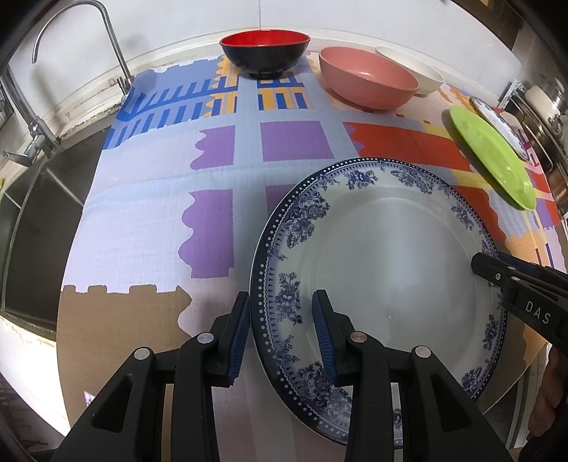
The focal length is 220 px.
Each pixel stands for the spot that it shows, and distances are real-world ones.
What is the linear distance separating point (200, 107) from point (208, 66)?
5.21 inches

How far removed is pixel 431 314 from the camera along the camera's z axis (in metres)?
0.12

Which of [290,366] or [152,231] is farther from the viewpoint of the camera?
[152,231]

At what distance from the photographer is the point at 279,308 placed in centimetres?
10.9

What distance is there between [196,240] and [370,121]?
0.21 meters

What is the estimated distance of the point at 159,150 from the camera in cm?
17.6

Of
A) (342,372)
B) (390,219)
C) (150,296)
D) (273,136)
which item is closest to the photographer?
(342,372)

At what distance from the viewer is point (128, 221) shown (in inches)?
5.72

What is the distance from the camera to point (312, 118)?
0.634 ft

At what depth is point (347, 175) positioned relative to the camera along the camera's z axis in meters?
0.15

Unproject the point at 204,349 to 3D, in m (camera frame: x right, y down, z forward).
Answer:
(-0.028, 0.039, 0.070)

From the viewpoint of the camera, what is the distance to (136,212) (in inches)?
5.84

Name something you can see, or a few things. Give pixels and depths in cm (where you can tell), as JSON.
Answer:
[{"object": "red-and-black bowl", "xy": [264, 53]}, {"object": "pink bowl", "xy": [367, 82], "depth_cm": 15.4}, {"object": "steel sink", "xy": [32, 220]}, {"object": "mat", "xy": [149, 220], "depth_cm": 14.5}, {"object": "curved tap", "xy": [109, 26]}]

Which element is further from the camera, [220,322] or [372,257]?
[372,257]

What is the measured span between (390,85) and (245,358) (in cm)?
32.9

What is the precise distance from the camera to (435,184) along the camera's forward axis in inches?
5.78

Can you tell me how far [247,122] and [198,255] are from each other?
5.42 inches

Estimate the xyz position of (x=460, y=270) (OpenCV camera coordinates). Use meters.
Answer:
(0.140, 0.022, 0.127)
